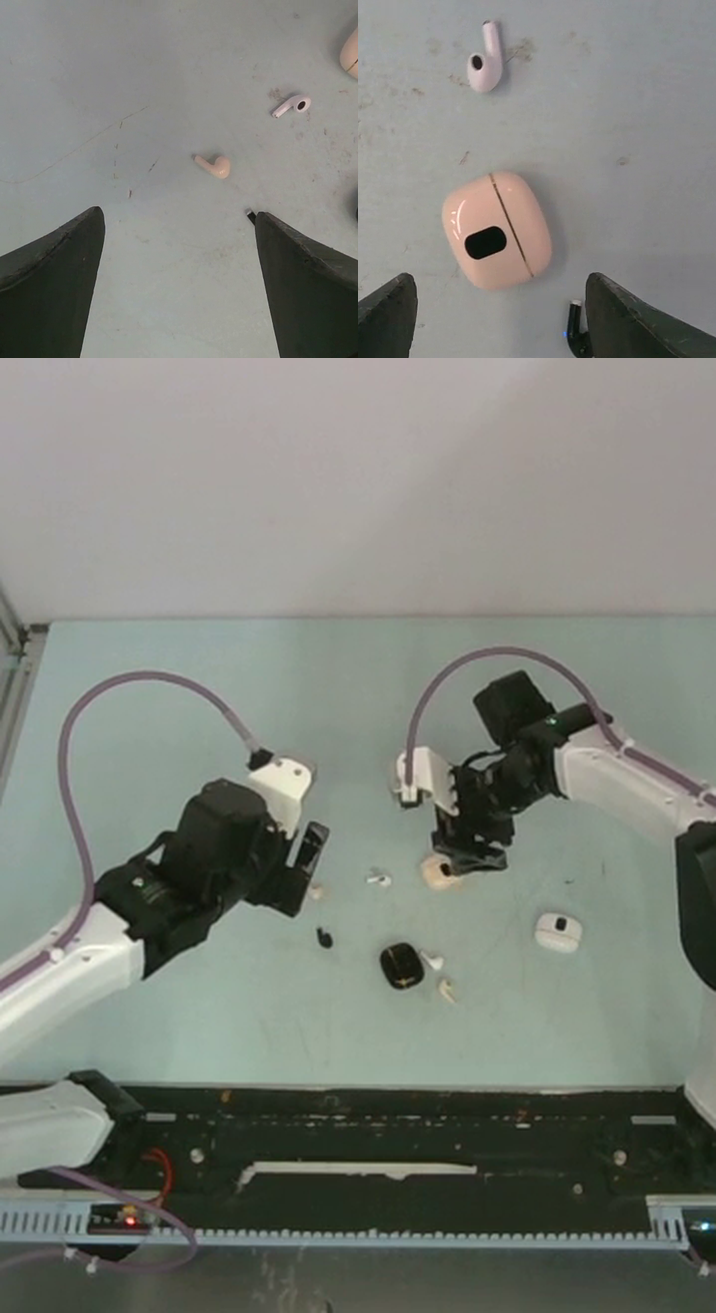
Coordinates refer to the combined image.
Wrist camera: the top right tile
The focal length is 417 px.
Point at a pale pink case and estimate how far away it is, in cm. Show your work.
Pixel: (495, 232)
Edges: (477, 180), (517, 284)
Span in pixels = √((517 − 477)² + (284 − 180)²) = 111 px
Real span ≈ 5.1 cm
Depth = focal length × real span / span in pixels = 417 × 5.1 / 111 = 19.2 cm
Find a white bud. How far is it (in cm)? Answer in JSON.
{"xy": [483, 61], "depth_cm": 17.7}
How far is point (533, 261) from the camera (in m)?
0.191
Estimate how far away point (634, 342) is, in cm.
9.3
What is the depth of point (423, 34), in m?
0.188
